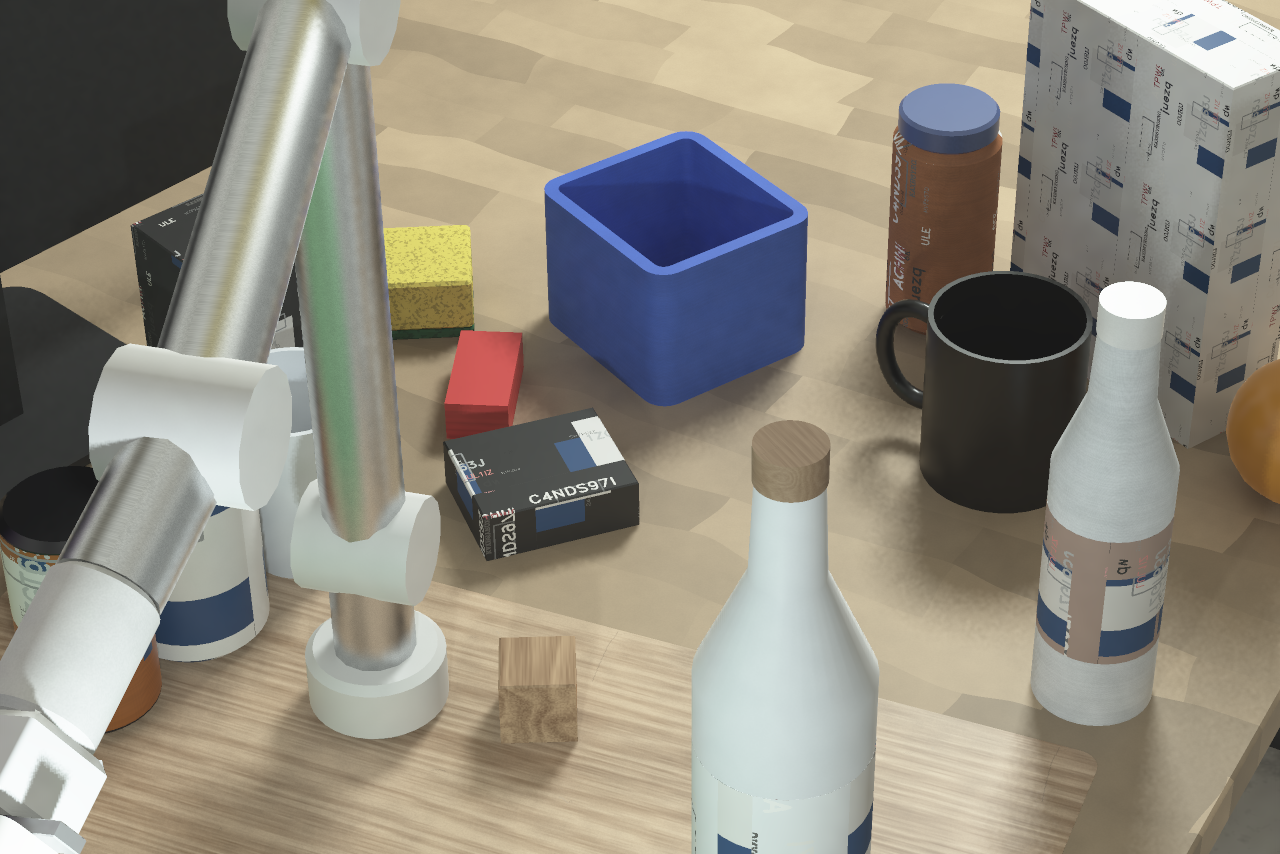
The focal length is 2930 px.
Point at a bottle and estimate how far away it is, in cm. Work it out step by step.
Location: (1108, 525)
Edges: (1047, 496), (1174, 511)
Apparent size = sqrt((1174 - 1047)^2 + (511 - 496)^2) = 128 px
Real size ≈ 5.9 cm
Distance = focal length * real size / apparent size = 2930 * 5.9 / 128 = 135.1 cm
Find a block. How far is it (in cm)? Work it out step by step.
Location: (484, 382)
Edges: (450, 379), (518, 392)
Apparent size = sqrt((518 - 450)^2 + (392 - 379)^2) = 69 px
Real size ≈ 3.9 cm
Distance = focal length * real size / apparent size = 2930 * 3.9 / 69 = 165.6 cm
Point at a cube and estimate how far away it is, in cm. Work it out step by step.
Location: (537, 689)
Edges: (536, 637), (539, 742)
Apparent size = sqrt((539 - 536)^2 + (742 - 637)^2) = 105 px
Real size ≈ 5.1 cm
Distance = focal length * real size / apparent size = 2930 * 5.1 / 105 = 142.3 cm
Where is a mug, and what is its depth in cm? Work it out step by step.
Location: (990, 400)
Edges: (966, 506), (990, 271)
Apparent size = sqrt((990 - 966)^2 + (506 - 271)^2) = 236 px
Real size ≈ 12.7 cm
Distance = focal length * real size / apparent size = 2930 * 12.7 / 236 = 157.7 cm
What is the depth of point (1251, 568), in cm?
152.8
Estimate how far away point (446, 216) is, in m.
1.809
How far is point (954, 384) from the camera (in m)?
1.532
